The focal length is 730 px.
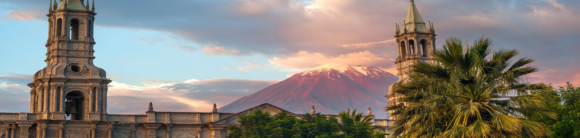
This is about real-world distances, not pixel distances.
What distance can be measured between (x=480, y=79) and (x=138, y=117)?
141ft

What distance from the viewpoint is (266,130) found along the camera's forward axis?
53.2 meters

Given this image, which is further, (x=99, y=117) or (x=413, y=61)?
(x=413, y=61)

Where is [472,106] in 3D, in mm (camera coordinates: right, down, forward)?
(7165, 1457, 28703)

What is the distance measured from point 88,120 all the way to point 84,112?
82.3 inches

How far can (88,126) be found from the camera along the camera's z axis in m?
64.2

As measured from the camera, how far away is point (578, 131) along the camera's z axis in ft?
131

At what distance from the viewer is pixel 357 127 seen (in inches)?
2051

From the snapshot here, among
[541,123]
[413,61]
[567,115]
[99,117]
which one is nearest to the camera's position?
[541,123]

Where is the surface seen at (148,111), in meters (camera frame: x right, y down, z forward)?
(-12.89, 3.90, 66.81)

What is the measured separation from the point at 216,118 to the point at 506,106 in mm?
41827

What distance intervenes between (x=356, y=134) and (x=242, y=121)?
906 centimetres

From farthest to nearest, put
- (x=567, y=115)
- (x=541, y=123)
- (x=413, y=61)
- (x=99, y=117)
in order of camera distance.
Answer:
(x=413, y=61) > (x=99, y=117) > (x=567, y=115) > (x=541, y=123)

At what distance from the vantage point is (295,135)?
5150 cm

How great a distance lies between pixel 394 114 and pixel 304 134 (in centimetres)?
2090

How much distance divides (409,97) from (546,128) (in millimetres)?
5775

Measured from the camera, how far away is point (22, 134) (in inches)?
2447

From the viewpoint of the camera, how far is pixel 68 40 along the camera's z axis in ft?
214

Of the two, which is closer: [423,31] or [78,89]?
[78,89]

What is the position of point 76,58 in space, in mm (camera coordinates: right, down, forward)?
(-19184, -914, 65562)

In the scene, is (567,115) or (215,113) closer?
(567,115)

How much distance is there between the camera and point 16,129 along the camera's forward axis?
6272cm

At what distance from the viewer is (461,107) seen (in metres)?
29.0
